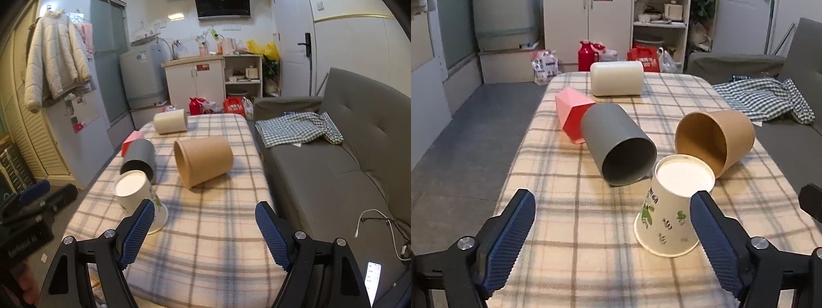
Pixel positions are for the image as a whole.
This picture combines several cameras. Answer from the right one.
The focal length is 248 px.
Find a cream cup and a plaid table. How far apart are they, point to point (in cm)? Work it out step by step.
Cream cup: at (617, 78), depth ≈ 47.3 cm
Plaid table: at (581, 275), depth ≈ 19.4 cm
Offset in the image plane ≈ 23.2 cm
Depth offset = 47.3 - 19.4 = 27.9 cm
Total distance = √(offset in the image plane² + depth offset²) = √(23.2² + 27.9²) = 36.3 cm
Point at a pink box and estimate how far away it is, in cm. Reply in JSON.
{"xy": [571, 111], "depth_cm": 33.7}
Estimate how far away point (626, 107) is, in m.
0.471
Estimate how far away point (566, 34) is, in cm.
184.8
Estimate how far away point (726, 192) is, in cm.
28.5
